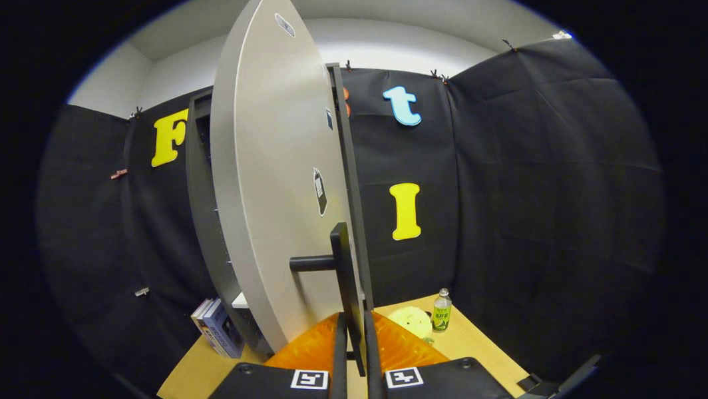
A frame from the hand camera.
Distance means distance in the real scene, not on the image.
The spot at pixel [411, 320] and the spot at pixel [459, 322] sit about 8 inches from each other.
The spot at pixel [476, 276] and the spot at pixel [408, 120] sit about 40 inches from each other.
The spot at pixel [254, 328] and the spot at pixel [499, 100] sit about 56 inches from each other.
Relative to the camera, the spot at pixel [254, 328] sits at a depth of 20 inches.
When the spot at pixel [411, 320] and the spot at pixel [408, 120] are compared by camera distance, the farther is the spot at pixel [408, 120].
